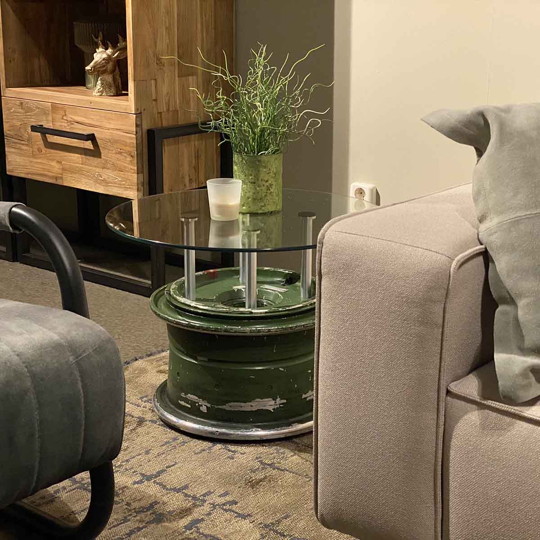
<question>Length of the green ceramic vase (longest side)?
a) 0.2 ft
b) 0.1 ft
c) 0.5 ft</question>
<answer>c)</answer>
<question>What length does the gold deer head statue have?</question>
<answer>0.7 ft</answer>
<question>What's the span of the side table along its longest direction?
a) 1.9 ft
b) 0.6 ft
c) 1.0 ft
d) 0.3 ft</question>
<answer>a)</answer>
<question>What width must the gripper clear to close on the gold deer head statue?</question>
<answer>0.3 ft</answer>
